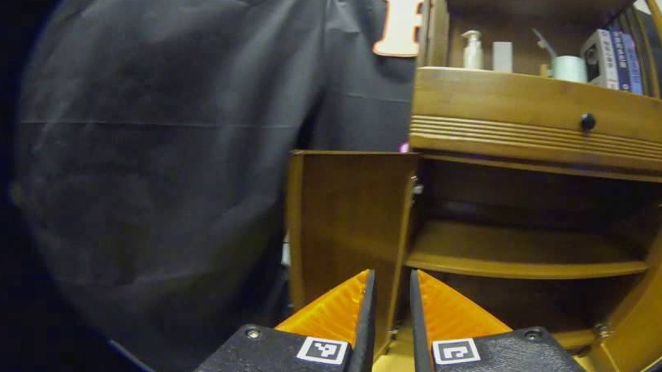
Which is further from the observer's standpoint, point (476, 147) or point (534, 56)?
point (534, 56)

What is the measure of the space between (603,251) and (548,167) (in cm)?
19.5

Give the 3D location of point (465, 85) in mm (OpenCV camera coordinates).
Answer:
(96, -83, 158)

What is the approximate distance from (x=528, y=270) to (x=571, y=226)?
189 mm

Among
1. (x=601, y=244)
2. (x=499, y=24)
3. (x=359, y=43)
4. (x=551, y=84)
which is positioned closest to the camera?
(x=551, y=84)

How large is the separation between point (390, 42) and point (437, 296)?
0.42 m

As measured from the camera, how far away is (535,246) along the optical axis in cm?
22.4

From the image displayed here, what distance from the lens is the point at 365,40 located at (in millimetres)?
387

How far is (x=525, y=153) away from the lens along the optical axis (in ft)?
0.46

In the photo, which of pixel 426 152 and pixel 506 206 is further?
pixel 506 206

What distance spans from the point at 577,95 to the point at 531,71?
0.21 metres

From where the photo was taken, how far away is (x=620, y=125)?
3.48 inches

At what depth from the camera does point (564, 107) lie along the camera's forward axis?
116 millimetres

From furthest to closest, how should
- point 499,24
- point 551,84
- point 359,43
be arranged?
point 359,43, point 499,24, point 551,84

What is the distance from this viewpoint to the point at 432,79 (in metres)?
0.17

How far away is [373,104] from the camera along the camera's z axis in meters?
0.39

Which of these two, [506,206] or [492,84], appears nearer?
[492,84]

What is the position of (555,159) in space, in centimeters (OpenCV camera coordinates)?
(14.8, -1.5, 12.6)

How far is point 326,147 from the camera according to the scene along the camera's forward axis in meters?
0.45

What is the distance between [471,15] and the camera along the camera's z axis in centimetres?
27.9

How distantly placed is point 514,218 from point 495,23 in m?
0.35

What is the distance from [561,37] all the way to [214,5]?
1.618ft

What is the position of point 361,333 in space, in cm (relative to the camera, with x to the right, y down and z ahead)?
(0.7, 6.1, 8.0)
